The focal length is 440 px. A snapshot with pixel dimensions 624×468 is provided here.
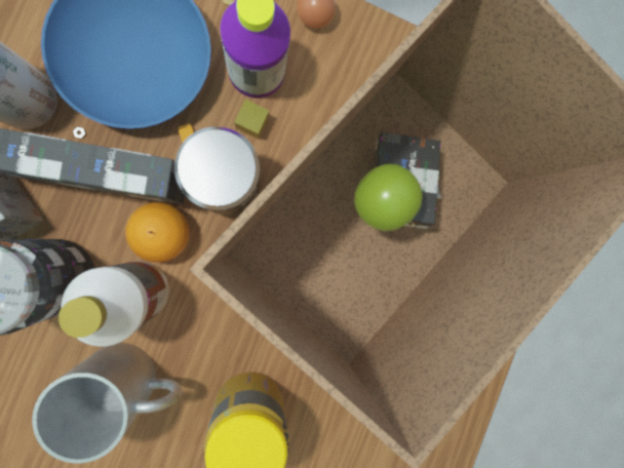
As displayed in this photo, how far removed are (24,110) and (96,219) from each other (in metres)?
0.124

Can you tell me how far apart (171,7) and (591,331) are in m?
1.513

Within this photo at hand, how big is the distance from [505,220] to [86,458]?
17.79 inches

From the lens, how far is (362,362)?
0.482 m

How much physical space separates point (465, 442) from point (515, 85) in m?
0.407

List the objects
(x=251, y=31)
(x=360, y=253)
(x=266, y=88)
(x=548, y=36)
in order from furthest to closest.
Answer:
(x=360, y=253), (x=266, y=88), (x=251, y=31), (x=548, y=36)

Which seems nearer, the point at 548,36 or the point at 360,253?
the point at 548,36

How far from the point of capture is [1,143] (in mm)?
382

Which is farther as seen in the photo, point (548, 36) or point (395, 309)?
point (395, 309)

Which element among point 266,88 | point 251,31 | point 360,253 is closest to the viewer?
point 251,31

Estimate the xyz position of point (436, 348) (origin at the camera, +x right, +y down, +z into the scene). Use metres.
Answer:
(0.107, 0.098, 0.377)

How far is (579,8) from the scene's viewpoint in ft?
4.620

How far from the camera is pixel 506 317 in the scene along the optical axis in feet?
1.080

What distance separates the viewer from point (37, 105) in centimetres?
43.6

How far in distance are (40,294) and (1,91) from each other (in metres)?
0.180

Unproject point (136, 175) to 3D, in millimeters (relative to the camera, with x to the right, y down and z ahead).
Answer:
(-158, -53, 395)

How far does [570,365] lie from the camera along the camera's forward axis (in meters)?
1.402

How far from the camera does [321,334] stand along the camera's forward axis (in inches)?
19.87

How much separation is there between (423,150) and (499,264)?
0.143 meters

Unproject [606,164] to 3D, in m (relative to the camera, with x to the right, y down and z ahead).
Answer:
(0.253, -0.060, 0.378)

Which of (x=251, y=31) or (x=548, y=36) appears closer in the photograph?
(x=548, y=36)

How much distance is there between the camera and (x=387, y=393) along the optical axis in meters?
0.387

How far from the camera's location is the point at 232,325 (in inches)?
19.51
